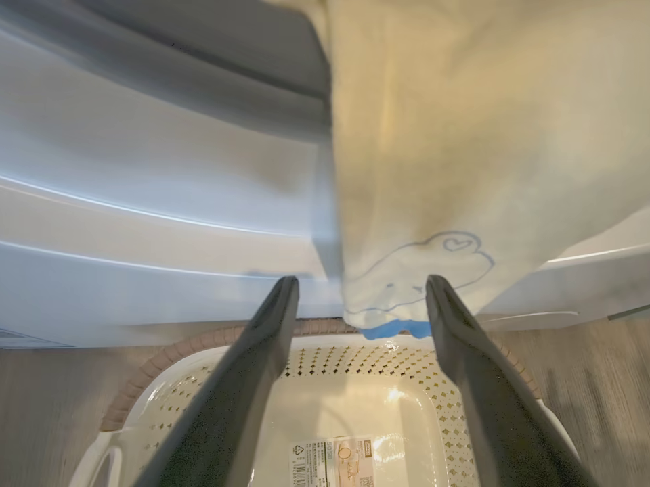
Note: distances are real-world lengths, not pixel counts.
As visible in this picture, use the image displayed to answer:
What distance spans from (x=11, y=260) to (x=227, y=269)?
7.8cm

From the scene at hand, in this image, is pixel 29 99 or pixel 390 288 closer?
pixel 29 99

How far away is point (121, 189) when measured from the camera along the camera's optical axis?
0.125 meters

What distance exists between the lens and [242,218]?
0.146 metres

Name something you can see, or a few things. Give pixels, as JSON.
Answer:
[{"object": "hem", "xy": [406, 291]}]

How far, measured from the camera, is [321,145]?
0.346 feet

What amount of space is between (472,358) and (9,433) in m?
0.430

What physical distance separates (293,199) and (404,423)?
1.019ft

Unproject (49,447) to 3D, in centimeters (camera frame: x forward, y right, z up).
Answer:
(31.7, -24.8, -18.4)

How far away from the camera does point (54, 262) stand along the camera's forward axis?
0.138 meters

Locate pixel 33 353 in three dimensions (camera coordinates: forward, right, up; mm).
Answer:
(346, -283, -107)

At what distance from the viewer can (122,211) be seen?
0.448ft

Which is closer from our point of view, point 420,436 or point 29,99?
point 29,99

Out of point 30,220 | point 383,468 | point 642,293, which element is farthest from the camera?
point 383,468

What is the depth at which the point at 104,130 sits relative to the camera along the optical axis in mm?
100

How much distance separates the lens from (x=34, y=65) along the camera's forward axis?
8.0 cm

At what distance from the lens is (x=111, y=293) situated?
0.580 ft

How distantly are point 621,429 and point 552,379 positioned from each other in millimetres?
108
